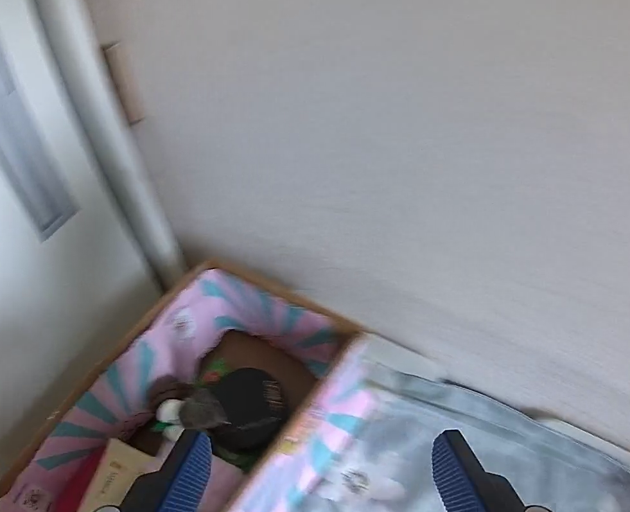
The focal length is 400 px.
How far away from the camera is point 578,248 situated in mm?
192

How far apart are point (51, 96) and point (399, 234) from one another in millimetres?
346

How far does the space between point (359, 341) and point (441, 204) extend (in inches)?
4.59

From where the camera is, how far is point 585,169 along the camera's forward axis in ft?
0.542

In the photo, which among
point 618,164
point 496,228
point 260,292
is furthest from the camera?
point 260,292

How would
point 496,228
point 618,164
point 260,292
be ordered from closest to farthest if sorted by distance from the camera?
1. point 618,164
2. point 496,228
3. point 260,292

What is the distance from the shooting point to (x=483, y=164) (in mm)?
207

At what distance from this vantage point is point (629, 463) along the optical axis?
0.792ft

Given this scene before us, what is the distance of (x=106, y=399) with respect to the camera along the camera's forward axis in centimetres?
28.8

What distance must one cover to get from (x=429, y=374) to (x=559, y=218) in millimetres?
222

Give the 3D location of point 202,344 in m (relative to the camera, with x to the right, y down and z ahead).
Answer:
(-0.113, 0.085, 0.374)

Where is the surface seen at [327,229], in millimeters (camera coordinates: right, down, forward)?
(10, -22, 330)

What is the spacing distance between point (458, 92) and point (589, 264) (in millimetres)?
124

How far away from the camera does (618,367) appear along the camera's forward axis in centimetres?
21.0

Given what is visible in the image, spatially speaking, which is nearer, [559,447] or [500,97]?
[500,97]

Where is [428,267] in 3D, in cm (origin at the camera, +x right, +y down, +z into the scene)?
(8.5, 0.7, 28.7)

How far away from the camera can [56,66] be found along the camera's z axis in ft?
0.942

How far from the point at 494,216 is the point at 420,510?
24.7cm

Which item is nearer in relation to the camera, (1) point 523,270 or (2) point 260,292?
(1) point 523,270

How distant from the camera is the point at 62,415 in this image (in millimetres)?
256

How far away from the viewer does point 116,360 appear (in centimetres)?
29.5

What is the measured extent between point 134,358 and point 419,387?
27.0cm

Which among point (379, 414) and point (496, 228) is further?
point (379, 414)
